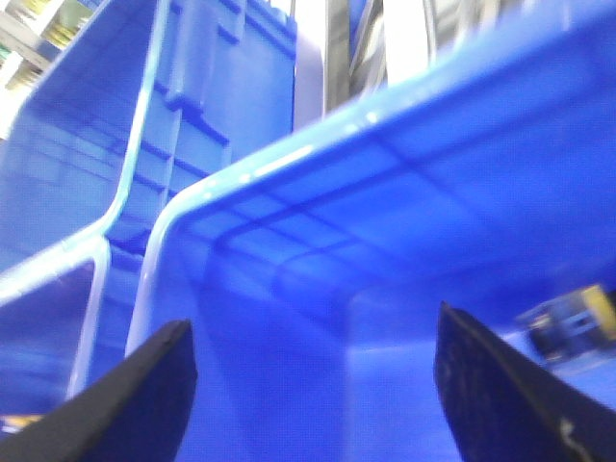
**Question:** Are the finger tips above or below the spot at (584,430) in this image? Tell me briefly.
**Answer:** In the image, the finger tips are above the spot at (584,430).

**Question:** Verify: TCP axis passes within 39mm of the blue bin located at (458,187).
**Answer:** no

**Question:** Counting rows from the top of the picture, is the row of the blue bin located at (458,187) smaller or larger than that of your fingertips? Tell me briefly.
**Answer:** The row number is smaller for the blue bin located at (458,187).

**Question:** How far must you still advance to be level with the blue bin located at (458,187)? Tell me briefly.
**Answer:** Estimated 113mm.

